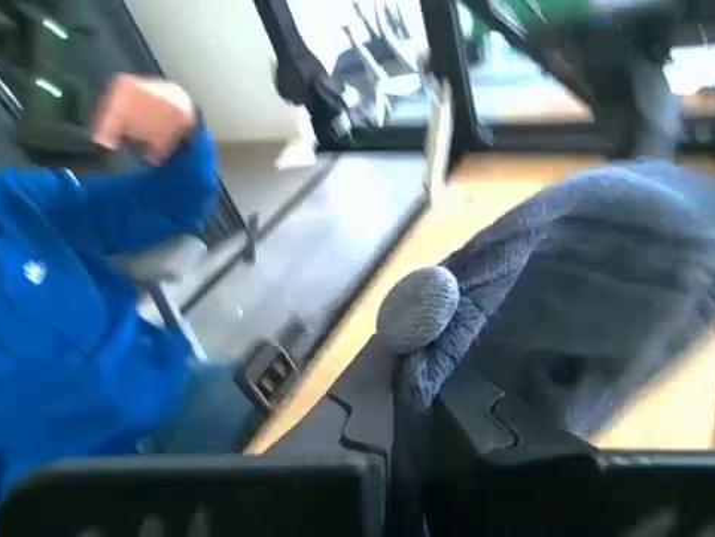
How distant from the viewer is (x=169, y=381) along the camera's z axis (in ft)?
2.44

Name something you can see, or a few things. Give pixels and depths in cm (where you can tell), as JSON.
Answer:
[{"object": "pompom", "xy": [419, 309], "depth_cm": 8.5}, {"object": "hat", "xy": [605, 299]}]

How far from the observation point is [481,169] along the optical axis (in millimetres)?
622

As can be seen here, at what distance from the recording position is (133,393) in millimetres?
689

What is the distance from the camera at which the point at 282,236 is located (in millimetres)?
2396

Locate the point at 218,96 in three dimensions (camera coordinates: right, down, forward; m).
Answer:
(-0.870, -1.075, 3.012)

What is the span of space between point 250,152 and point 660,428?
3273mm

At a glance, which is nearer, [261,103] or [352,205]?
[352,205]

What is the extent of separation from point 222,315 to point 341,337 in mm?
1680

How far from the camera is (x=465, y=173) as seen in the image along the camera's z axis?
24.67 inches

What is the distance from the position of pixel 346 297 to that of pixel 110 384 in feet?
1.27

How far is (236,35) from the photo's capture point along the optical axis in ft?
8.89

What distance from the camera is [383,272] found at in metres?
0.53

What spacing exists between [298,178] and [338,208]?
1.713 feet

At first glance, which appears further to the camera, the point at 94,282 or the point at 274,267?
the point at 274,267

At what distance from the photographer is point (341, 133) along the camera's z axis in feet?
2.55

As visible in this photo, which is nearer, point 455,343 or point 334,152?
point 455,343

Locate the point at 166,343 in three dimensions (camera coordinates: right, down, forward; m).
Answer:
(-0.312, 0.123, 0.784)
